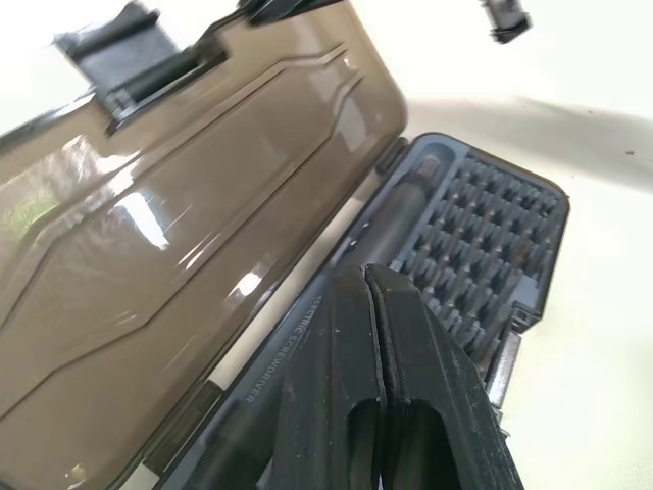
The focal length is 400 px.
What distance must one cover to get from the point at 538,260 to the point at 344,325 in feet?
0.404

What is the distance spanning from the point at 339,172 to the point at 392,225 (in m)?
0.065

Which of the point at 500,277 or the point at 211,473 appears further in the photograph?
the point at 500,277

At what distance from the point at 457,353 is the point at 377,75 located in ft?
0.703

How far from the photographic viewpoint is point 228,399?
0.454 ft

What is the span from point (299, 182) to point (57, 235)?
0.106m

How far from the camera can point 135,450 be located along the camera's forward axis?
0.146 meters

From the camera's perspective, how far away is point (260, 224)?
0.187m

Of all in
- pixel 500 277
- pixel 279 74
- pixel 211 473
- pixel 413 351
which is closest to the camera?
pixel 413 351

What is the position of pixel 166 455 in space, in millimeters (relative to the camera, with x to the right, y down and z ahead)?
(-58, 76, 146)

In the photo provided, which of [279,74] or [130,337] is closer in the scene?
[130,337]

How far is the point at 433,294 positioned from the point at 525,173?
0.274 ft

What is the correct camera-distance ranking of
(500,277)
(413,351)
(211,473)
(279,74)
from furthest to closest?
(279,74), (500,277), (211,473), (413,351)

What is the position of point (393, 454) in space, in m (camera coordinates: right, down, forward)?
(0.010, 0.031, 0.061)

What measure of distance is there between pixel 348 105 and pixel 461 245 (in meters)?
0.115

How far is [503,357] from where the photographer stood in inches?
5.57

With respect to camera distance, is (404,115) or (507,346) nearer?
(507,346)

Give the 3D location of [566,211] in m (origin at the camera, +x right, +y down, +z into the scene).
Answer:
(0.108, -0.016, 0.179)

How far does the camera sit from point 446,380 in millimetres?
60

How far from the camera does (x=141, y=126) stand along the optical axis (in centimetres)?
16.7

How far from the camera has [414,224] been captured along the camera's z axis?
0.170 m

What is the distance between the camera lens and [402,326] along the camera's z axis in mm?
68

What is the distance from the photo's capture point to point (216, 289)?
0.168m
